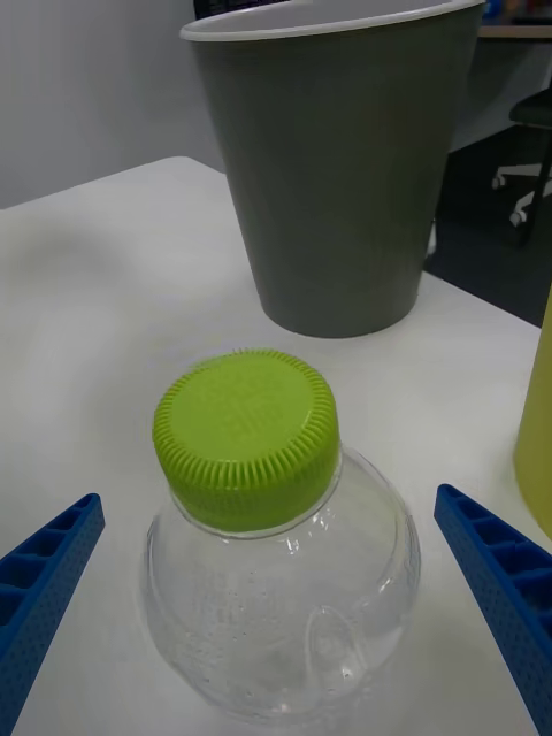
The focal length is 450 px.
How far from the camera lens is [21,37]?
1.271 metres

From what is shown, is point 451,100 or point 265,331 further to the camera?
point 265,331

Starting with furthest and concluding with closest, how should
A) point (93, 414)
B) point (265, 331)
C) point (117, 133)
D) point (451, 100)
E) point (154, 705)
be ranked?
point (117, 133), point (265, 331), point (93, 414), point (451, 100), point (154, 705)

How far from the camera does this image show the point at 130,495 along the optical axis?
30.7 cm

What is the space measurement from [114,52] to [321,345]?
151.9cm

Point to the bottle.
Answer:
[247, 443]

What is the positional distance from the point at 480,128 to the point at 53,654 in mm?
3136

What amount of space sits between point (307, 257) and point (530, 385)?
179 mm

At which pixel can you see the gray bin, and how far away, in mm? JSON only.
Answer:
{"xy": [332, 171], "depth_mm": 290}

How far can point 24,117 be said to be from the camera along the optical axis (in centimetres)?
137.1

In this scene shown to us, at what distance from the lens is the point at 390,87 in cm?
25.6

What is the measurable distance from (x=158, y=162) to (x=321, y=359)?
0.642m

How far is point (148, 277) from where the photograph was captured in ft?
1.728

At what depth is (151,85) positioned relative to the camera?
1.528 m

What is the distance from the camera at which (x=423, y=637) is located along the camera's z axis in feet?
0.736

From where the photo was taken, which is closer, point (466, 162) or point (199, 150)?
point (199, 150)

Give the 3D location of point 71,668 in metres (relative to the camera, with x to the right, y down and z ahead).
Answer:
(-0.103, 0.153, 0.230)

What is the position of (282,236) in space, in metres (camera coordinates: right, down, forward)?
(0.008, -0.102, 0.341)

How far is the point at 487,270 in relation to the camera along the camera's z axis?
174.6cm
